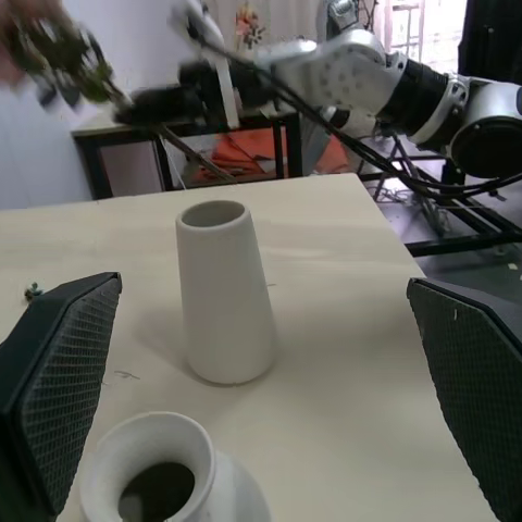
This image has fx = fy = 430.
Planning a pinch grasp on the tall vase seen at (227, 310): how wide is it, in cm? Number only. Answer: 6.9
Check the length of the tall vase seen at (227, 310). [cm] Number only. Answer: 15.0
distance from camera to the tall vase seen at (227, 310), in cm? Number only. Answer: 33.5
